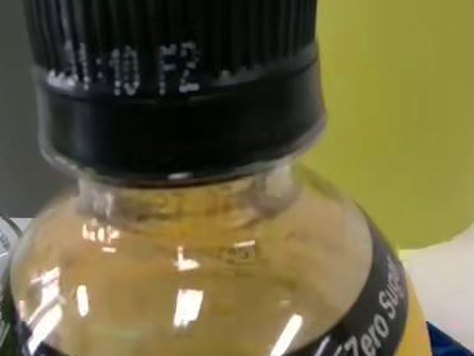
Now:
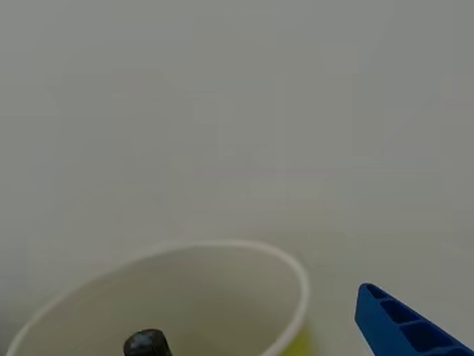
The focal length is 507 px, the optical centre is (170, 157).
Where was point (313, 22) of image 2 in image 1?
out of view
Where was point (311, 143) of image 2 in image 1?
out of view
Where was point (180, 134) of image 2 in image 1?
out of view
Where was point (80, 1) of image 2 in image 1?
out of view
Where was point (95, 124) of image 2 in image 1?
out of view
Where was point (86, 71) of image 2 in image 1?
out of view
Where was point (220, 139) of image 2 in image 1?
out of view
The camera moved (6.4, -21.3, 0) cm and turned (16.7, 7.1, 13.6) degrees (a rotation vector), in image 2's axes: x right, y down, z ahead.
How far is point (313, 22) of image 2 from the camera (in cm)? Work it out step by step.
Match in image 1: out of view, so can't triangulate
Depth ≈ 37.5 cm
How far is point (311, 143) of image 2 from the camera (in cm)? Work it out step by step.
Match in image 1: out of view, so can't triangulate
Depth ≈ 39.8 cm
